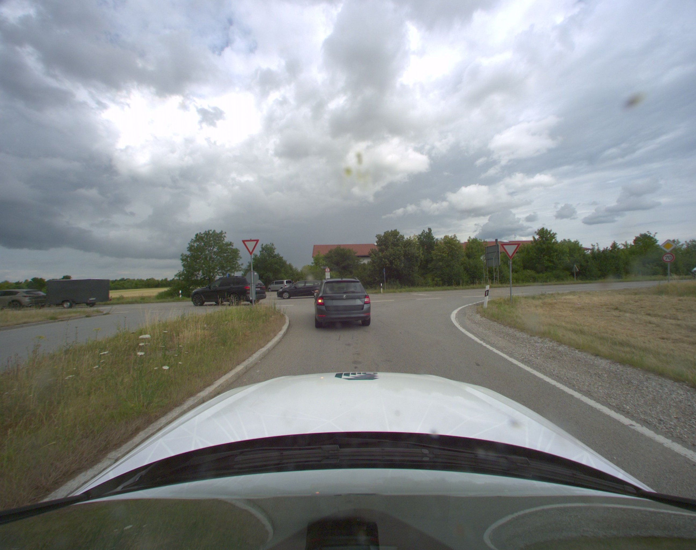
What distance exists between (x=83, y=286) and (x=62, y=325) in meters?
14.9

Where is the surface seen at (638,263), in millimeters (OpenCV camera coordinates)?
(43447, -1562, 39644)

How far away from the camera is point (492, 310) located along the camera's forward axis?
9795 millimetres

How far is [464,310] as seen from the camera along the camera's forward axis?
1039cm

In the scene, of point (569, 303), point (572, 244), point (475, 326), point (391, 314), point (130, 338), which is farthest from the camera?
point (572, 244)

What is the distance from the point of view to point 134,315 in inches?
478

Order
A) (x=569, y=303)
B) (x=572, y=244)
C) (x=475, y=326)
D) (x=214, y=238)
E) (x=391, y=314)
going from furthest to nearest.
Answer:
(x=572, y=244), (x=214, y=238), (x=569, y=303), (x=391, y=314), (x=475, y=326)

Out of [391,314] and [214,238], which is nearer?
[391,314]

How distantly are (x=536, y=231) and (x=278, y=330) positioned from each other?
46.6 m

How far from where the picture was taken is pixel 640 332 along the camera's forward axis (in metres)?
6.17

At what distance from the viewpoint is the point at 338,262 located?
42.6 metres

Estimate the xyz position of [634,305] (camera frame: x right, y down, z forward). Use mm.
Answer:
(10984, 1224, 10140)

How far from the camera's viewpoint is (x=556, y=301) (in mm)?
12323

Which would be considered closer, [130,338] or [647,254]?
[130,338]

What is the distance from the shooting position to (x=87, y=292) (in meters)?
20.8

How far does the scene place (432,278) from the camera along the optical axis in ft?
124

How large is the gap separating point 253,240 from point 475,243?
4001cm

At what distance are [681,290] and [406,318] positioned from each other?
15055 millimetres

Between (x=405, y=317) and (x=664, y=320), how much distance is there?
24.1ft

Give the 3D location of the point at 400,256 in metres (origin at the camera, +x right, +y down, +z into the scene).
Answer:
(6.29, -2.21, 34.17)

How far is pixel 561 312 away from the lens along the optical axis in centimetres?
942

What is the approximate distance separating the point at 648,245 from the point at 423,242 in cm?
3489

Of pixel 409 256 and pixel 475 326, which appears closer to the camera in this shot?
pixel 475 326
